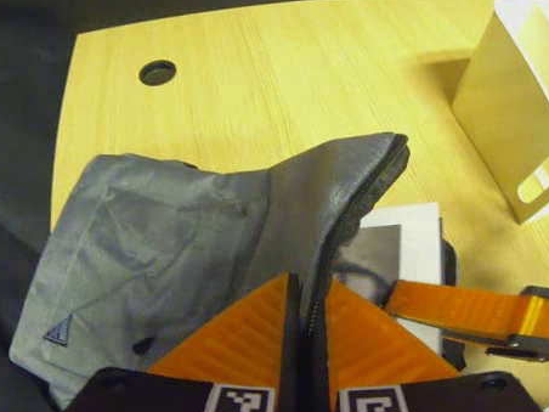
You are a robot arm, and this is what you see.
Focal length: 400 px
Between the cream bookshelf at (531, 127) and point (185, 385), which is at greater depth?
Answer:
That's the cream bookshelf at (531, 127).
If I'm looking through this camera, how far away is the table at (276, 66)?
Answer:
55.0 cm from the camera.
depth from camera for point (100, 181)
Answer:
Roughly 41.2 cm.
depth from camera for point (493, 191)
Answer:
Somewhere near 46.5 cm.
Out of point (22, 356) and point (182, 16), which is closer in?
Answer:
Point (22, 356).
